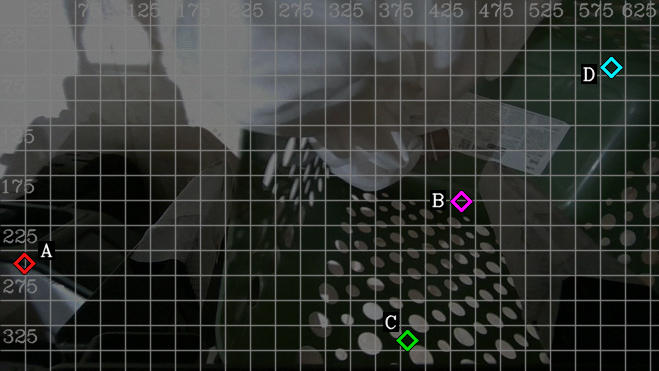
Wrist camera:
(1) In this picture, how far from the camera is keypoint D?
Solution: Approximately 33.6 cm.
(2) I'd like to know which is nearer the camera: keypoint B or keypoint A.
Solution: Keypoint A, it seems.
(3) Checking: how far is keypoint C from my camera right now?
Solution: 25.4 cm, roughly.
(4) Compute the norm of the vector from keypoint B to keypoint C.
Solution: It's about 21.3 cm.
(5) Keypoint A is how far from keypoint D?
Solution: ~55.9 cm
